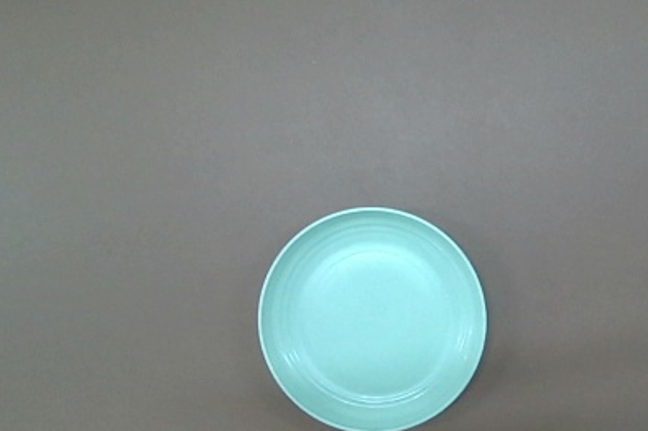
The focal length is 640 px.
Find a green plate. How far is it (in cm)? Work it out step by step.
Pixel: (374, 300)
Edges: (259, 320), (486, 320)
Apparent size = 486 - 259 = 227 px
Actual size: about 19.7 cm
Depth = focal length * actual size / apparent size = 640 * 19.7 / 227 = 55.5 cm
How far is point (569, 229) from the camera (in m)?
0.564
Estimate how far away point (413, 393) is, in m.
0.570
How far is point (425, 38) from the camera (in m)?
0.551
